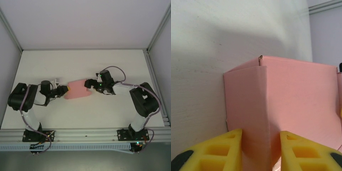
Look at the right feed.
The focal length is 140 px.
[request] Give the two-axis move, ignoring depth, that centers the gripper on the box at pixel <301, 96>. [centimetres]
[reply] right 3.0 centimetres, then up 1.4 centimetres
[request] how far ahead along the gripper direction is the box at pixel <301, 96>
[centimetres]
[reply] 3.0 centimetres
